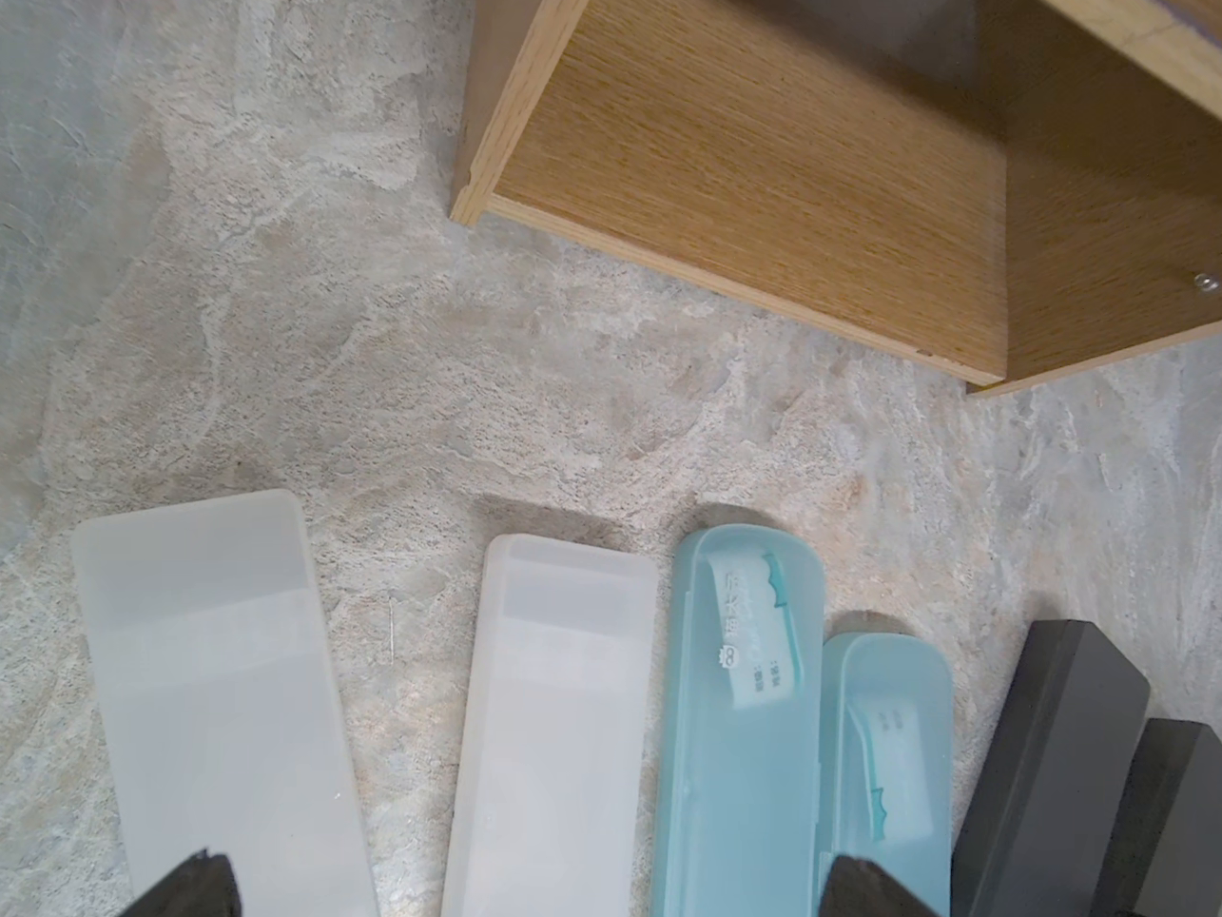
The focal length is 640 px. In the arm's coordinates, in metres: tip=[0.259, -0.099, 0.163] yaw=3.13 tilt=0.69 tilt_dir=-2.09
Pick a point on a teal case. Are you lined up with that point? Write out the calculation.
Teal case: at (738, 770)
Going straight down, the gripper lands at: (377, 713)
Gap right in the picture ≈ 0.151 m
Gap up in the picture ≈ -0.029 m
Picture right, in the arm's axes = (cos(yaw), sin(yaw)) = (cos(3.13), sin(3.13)) = (-1.000, 0.012)
Picture up, in the arm's axes = (-sin(yaw), cos(yaw)) = (-0.012, -1.000)
Move = gap right · picture right + gap up · picture up = 0.151 · (-1.000, 0.012) + (-0.029) · (-0.012, -1.000) = (-0.151, 0.031) m
Target = tip + move = (0.259, -0.099) + (-0.151, 0.031) = (0.108, -0.068) m
Distance to move = √((-0.151)² + 0.031²) = 0.154 m
Lined up (within 0.02 m)? 0.154 ≥ 0.02, so no
